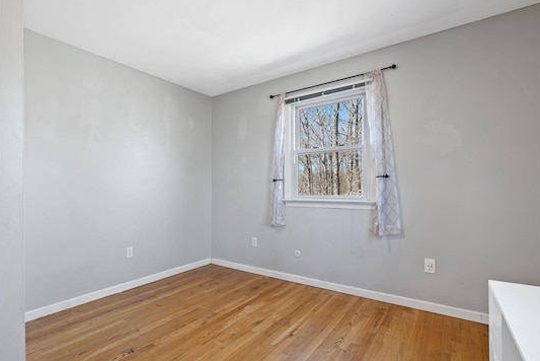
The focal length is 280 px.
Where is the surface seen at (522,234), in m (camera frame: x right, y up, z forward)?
(1.91, -0.42, 2.23)

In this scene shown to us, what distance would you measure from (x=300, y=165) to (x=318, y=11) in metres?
1.67

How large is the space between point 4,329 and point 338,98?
3.22 metres

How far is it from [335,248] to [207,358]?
5.72 ft

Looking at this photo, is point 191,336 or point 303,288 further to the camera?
point 303,288

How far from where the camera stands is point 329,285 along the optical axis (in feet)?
10.0

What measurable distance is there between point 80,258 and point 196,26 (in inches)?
94.0

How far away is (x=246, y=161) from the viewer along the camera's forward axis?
12.2 feet

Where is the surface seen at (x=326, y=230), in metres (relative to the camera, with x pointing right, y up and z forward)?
(0.62, -0.56, 3.11)

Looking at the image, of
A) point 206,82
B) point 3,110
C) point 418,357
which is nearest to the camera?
point 3,110

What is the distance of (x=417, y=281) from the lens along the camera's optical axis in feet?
8.51

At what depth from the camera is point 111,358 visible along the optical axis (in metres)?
1.73

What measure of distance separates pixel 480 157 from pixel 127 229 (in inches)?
134

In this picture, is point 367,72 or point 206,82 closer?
point 367,72

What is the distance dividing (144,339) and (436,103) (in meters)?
3.07

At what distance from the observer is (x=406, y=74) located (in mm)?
2701

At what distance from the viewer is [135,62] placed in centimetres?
294

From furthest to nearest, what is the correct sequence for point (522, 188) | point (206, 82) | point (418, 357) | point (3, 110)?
point (206, 82), point (522, 188), point (418, 357), point (3, 110)

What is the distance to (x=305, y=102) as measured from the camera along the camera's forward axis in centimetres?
334

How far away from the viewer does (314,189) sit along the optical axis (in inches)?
131

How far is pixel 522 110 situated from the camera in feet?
7.39

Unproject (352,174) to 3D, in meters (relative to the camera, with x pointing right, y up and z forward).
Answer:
(0.88, 0.06, 3.07)

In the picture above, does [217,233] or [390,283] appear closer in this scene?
[390,283]
